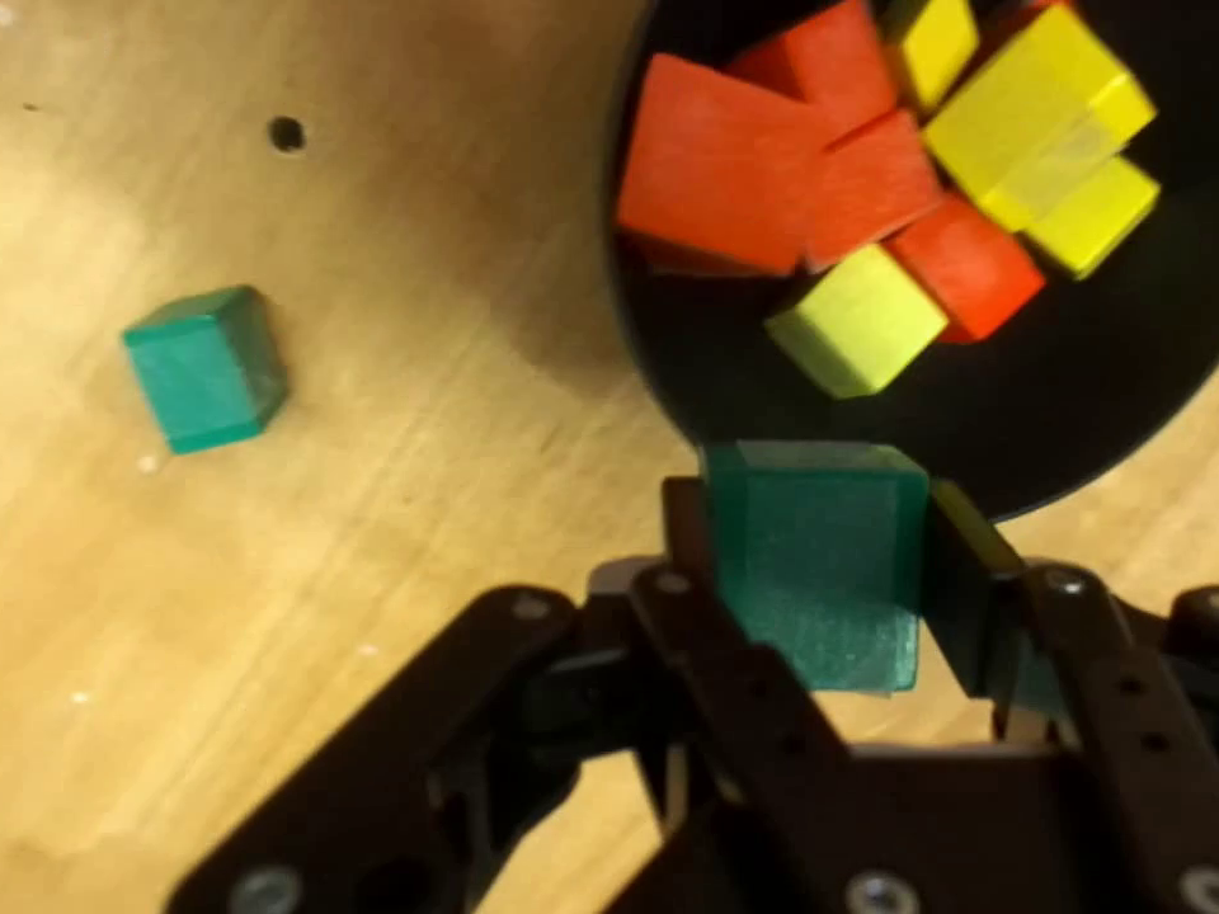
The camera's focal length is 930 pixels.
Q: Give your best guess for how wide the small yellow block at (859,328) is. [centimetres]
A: The width of the small yellow block at (859,328) is 4.0 centimetres.
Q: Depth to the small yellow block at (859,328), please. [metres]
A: The small yellow block at (859,328) appears at a camera distance of 0.253 metres.
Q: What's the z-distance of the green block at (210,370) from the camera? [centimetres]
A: The green block at (210,370) sits 23.3 centimetres from the camera.
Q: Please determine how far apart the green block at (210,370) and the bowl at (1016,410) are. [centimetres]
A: The Euclidean distance from the green block at (210,370) to the bowl at (1016,410) measures 22.0 centimetres.
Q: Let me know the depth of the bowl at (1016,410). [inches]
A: The bowl at (1016,410) lies at roughly 10.7 inches from the camera.
